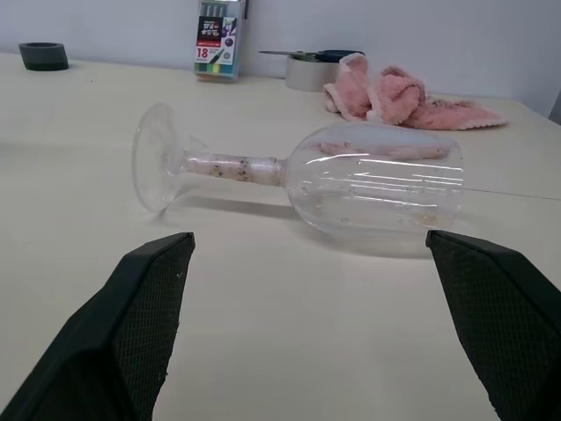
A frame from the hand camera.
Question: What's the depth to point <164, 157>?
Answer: 21.7 centimetres from the camera.

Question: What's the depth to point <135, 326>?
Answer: 6.3 centimetres from the camera.

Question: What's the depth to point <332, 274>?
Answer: 18.5 centimetres from the camera.

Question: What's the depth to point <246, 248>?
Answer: 19.8 centimetres from the camera.

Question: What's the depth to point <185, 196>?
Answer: 23.9 centimetres from the camera.

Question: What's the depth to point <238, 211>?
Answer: 22.9 centimetres from the camera.

